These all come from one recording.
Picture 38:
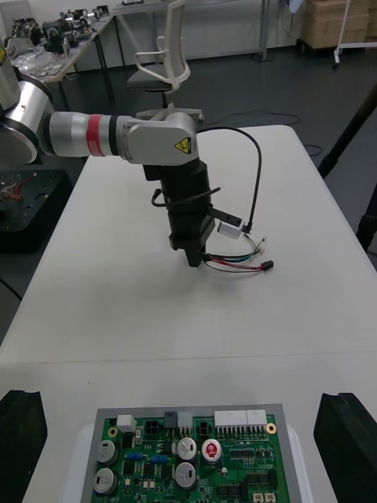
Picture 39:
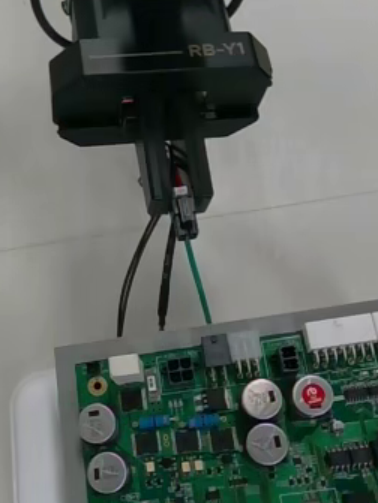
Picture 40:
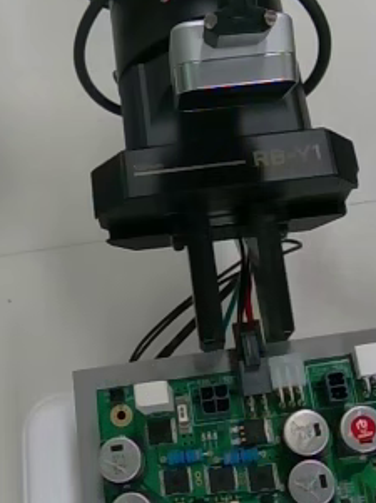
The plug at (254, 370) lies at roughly 27.4 cm from the camera.
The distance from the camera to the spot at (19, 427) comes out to 42.9 cm.
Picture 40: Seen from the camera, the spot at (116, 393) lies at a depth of 28.6 cm.
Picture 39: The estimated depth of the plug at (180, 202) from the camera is 30.1 cm.
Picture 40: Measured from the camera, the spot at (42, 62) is 54.5 cm away.
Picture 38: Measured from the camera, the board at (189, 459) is 27.6 cm away.
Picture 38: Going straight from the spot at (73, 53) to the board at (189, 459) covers 305.9 cm.
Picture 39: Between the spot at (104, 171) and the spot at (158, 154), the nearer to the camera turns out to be the spot at (158, 154).
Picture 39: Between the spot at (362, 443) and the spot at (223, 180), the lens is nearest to the spot at (362, 443).
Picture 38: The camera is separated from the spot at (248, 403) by 44.7 cm.
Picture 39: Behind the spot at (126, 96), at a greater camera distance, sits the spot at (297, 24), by 23.5 cm.
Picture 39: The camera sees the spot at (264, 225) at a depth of 47.0 cm.
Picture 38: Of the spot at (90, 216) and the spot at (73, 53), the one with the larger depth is the spot at (73, 53).
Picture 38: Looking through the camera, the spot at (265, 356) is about 49.7 cm away.
